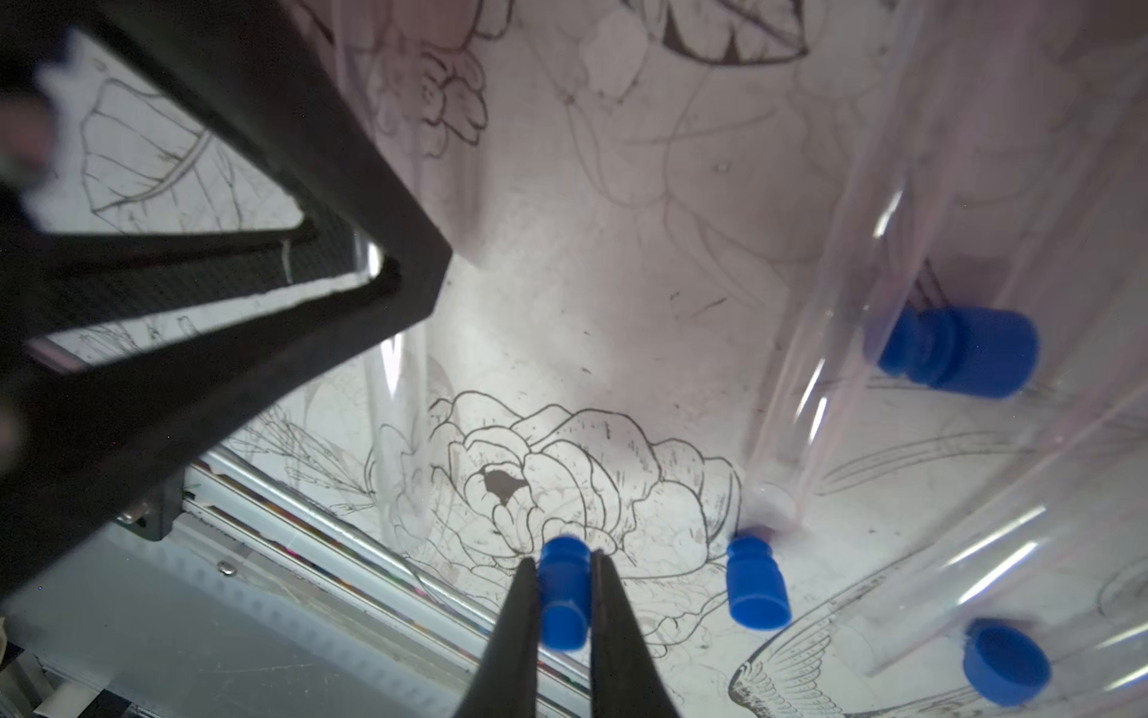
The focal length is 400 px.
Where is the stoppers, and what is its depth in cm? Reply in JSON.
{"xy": [758, 584], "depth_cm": 10.7}
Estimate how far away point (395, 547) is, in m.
0.169
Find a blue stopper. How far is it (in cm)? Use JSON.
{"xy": [562, 597], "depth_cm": 8.6}
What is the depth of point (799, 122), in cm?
7.0
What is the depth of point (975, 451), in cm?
9.4
